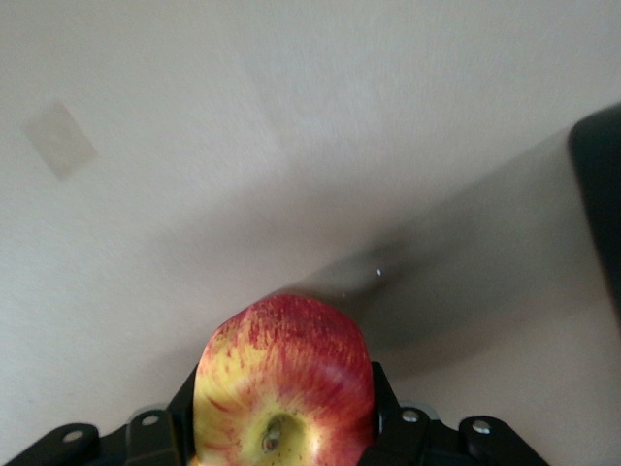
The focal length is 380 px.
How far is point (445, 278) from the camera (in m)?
0.18
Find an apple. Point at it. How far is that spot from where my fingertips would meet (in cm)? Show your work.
Where the fingertips would meet: pixel (289, 379), depth ≈ 16.4 cm
Apple: pixel (283, 383), depth ≈ 11.6 cm
Forward = object depth - fingertip depth = 11.6 - 16.4 = -4.8 cm
Right of the fingertips ≈ 0.1 cm
Down from the fingertips ≈ -1.7 cm
Total distance = sqrt(forward^2 + right^2 + down^2) = sqrt((-4.8)^2 + 0.1^2 + (-1.7)^2) = 5.1 cm
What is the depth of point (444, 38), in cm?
16.1
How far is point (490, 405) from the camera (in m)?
0.19
